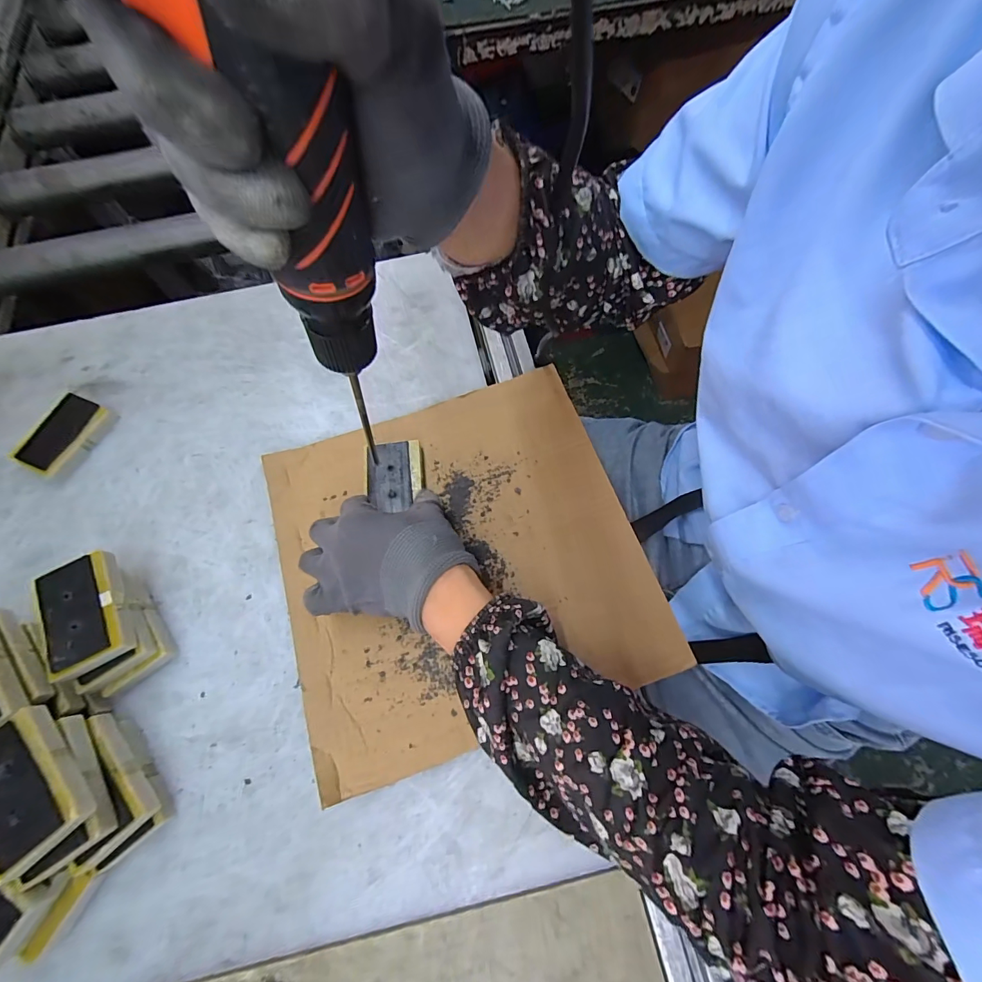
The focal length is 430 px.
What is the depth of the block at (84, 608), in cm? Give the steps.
Edge pixels: (72, 560), (94, 669)
True size ≈ 8.2 cm
Size in the image = √((94 − 72)² + (669 − 560)²) = 111 px
Depth = focal length × true size ÷ size in the image = 430 × 8.2 ÷ 111 = 31.8 cm
